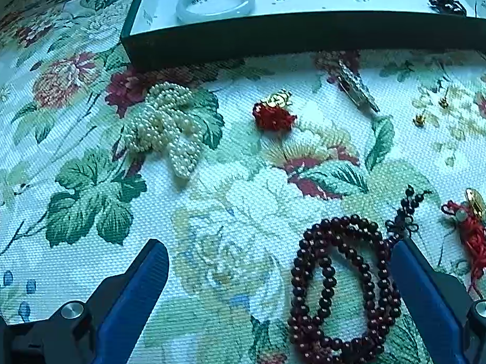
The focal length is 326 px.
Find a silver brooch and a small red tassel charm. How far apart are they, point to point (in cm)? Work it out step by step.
Silver brooch: at (358, 91), depth ≈ 19.7 cm
Small red tassel charm: at (276, 115), depth ≈ 18.5 cm
Difference across the image ≈ 5.4 cm
Depth difference = 19.7 - 18.5 = 1.2 cm
Total distance = √(difference across the image² + depth difference²) = √(5.4² + 1.2²) = 5.5 cm
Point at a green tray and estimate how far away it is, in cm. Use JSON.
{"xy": [318, 33], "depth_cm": 21.3}
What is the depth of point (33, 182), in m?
0.171
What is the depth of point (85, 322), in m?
0.064
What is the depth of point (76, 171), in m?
0.176
